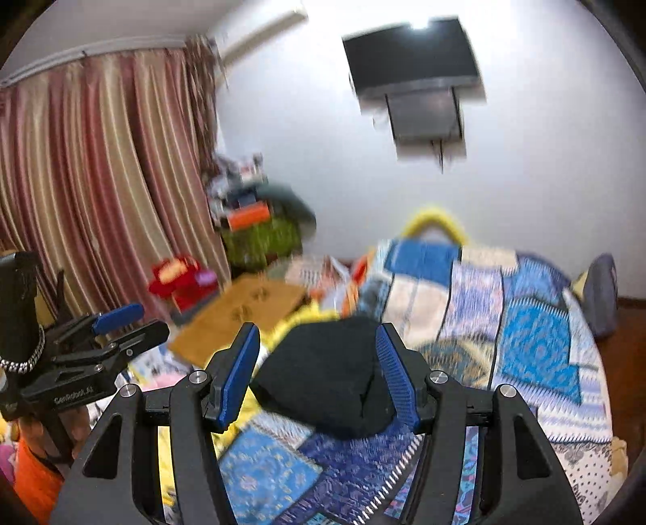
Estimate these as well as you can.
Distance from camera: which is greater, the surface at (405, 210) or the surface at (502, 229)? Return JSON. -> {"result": "surface at (405, 210)"}
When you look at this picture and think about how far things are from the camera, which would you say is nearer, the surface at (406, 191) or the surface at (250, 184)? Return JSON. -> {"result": "surface at (406, 191)"}
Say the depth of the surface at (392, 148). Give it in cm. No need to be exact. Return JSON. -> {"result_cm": 131}
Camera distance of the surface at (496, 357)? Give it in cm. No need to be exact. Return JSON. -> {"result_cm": 37}
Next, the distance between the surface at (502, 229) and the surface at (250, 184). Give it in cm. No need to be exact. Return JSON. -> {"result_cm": 166}
